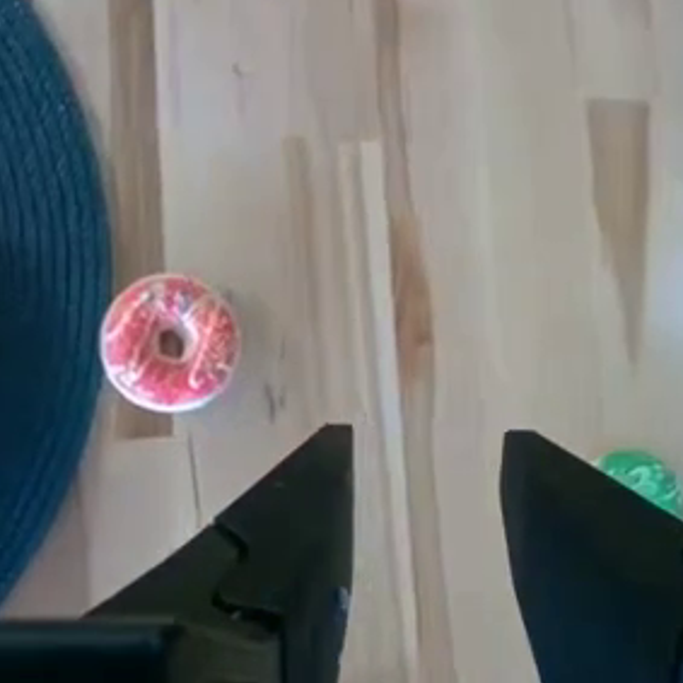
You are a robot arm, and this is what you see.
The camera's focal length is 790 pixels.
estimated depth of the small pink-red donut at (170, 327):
11.1 inches.
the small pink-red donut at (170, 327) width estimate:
1.9 inches.
